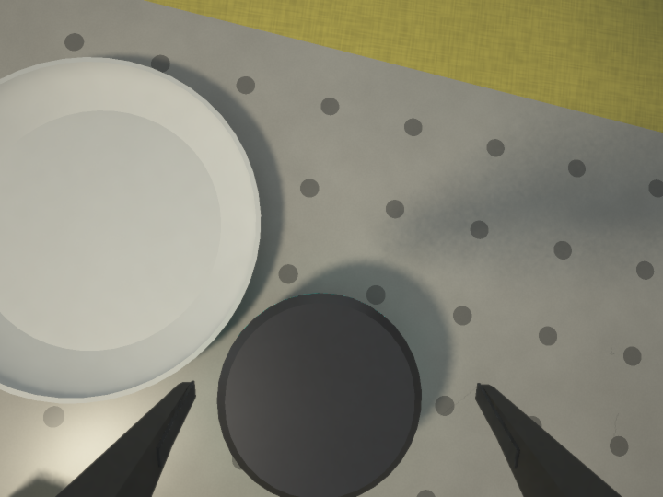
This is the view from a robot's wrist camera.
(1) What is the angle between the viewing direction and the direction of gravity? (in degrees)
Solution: 7
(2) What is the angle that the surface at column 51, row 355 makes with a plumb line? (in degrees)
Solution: 67
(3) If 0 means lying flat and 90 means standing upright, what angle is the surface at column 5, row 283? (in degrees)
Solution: 0
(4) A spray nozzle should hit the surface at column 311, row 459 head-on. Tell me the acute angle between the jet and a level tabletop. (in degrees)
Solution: 90
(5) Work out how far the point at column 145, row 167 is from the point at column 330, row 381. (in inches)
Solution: 5
